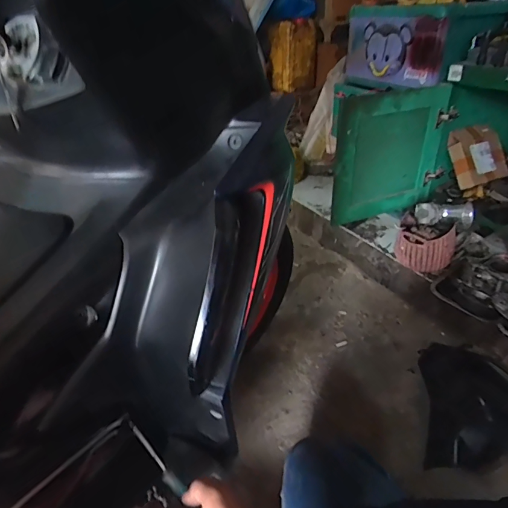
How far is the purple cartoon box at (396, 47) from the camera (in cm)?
130.8
